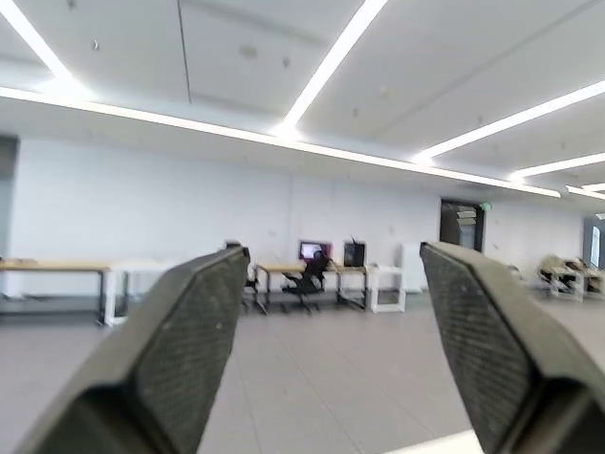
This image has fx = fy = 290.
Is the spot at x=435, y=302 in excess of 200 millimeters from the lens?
No
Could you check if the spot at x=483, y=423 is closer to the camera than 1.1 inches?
No
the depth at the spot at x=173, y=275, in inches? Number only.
2.8
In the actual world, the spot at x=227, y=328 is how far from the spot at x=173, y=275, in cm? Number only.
2.3
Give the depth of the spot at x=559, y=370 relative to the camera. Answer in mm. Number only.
44
